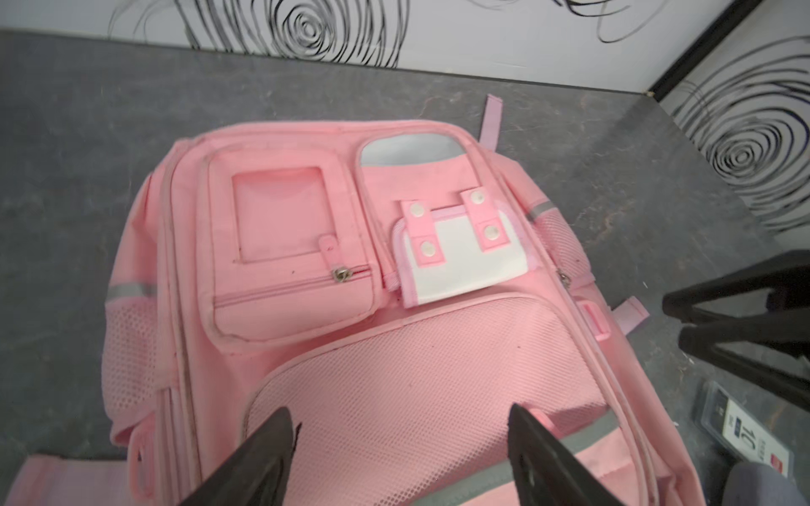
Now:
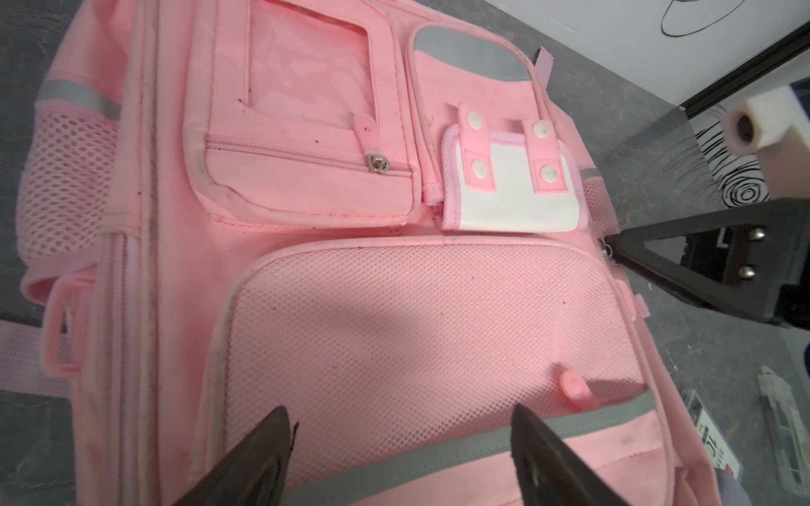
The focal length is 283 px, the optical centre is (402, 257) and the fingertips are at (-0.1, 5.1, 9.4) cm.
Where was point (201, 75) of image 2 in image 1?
[205, 253]
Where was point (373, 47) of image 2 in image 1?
[327, 178]
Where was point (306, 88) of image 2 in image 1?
[280, 231]
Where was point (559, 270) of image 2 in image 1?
[509, 320]
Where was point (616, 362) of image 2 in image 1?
[576, 390]
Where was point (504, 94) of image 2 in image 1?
[445, 171]
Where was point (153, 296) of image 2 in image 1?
[192, 427]
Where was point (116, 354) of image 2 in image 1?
[173, 478]
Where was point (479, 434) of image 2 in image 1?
[454, 484]
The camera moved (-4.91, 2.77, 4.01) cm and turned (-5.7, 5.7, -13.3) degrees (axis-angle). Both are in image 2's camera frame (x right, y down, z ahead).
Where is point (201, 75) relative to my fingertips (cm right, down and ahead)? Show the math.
Match in image 1: (205, 253)
Lens distortion: small, but non-square pixels can throw off triangulation
Depth by eye ≈ 13.4 cm
Right of the camera ≈ -9.5 cm
Down from the camera ≈ -8.1 cm
From the fingertips = (right, down, depth) − fingertips = (-9.5, -8.1, 13.4) − (-0.1, 5.1, 9.4) = (-9.4, -13.2, 4.0) cm
Between the fingers? no
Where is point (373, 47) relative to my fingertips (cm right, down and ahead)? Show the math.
Match in image 1: (327, 178)
Lens distortion: small, but non-square pixels can throw off triangulation
Depth by eye ≈ 18.3 cm
Right of the camera ≈ -1.8 cm
Down from the camera ≈ -12.7 cm
From the fingertips = (right, down, depth) − fingertips = (-1.8, -12.7, 18.3) − (-0.1, 5.1, 9.4) = (-1.7, -17.8, 8.9) cm
Between the fingers? no
